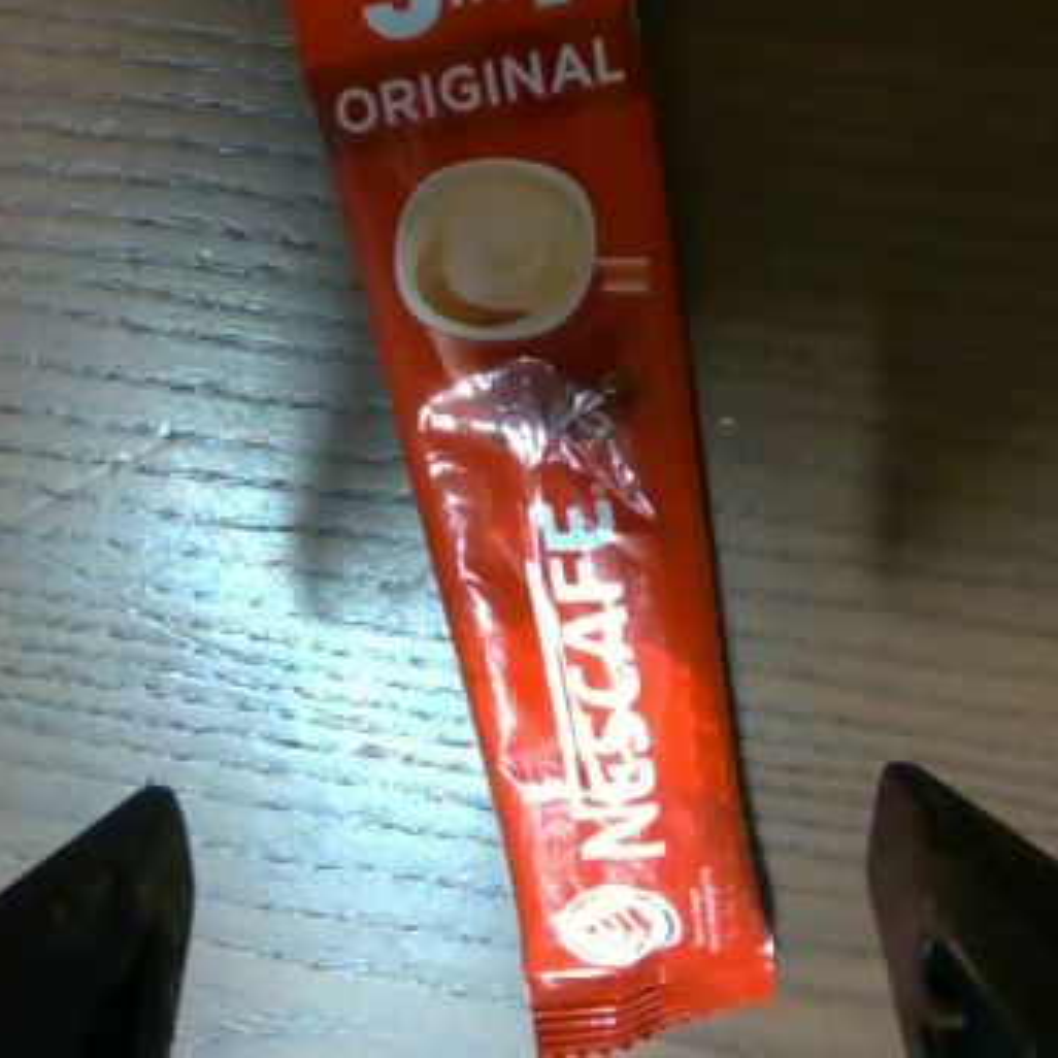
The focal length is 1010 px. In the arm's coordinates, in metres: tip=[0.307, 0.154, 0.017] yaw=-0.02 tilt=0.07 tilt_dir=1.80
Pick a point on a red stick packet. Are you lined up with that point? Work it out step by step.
Red stick packet: at (465, 38)
Spot straight below the gripper: (509, 755)
Offset right in the image ~ -0.004 m
Offset up in the image ~ 0.073 m
Image right, in the arm's axes = (cos(yaw), sin(yaw)) = (cos(-0.02), sin(-0.02)) = (1.000, -0.020)
Image up, in the arm's axes = (-sin(yaw), cos(yaw)) = (0.020, 1.000)
Move = offset right * image right + offset up * image up = -0.004 * (1.000, -0.020) + 0.073 * (0.020, 1.000) = (-0.003, 0.073) m
Target = tip + move = (0.307, 0.154) + (-0.003, 0.073) = (0.304, 0.227) m
Length of the move = sqrt((-0.003)**2 + 0.073**2) = 0.073 m
Lined up (within 0.02 m)? 0.073 >= 0.02, so no
